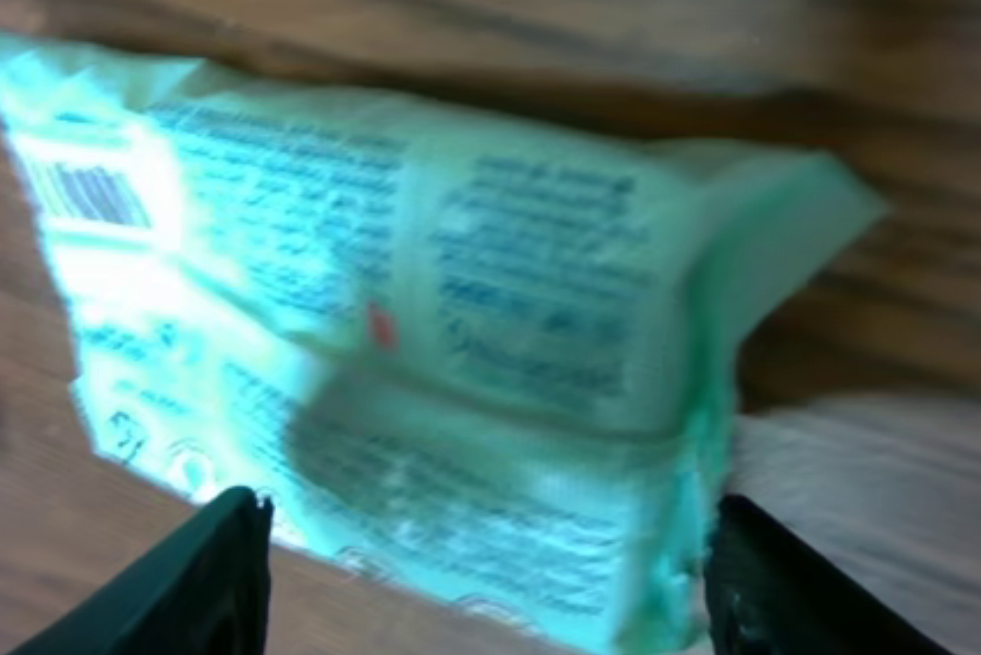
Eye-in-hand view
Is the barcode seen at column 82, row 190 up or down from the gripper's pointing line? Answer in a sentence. To aim directly at the barcode seen at column 82, row 190, the end effector must shift, in its own frame, up.
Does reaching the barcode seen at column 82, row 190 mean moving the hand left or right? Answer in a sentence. To bring the tool in line with the barcode seen at column 82, row 190, nudge it left.
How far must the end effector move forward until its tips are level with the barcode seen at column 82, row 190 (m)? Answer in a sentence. The along-axis distance from the fingertips to the barcode seen at column 82, row 190 works out to 0.030 m.
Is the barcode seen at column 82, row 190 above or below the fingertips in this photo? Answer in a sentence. The barcode seen at column 82, row 190 appears above the fingertips in the photo.
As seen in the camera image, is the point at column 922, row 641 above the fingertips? No.
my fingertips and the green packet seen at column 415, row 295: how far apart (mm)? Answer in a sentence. Right now, the green packet seen at column 415, row 295 is 33 mm from the gripper tips.
